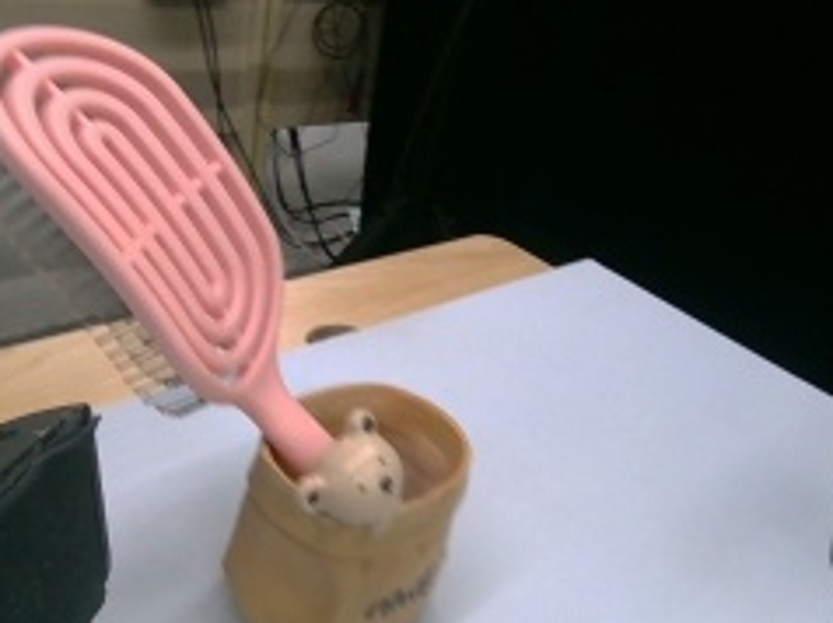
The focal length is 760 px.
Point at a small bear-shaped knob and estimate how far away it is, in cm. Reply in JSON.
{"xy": [355, 474], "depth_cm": 22.0}
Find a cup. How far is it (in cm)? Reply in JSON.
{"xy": [344, 540], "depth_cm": 23.8}
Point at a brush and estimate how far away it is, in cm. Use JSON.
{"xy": [141, 232], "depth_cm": 20.3}
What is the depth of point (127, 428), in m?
0.365
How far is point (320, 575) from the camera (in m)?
0.248
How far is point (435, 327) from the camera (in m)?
0.505
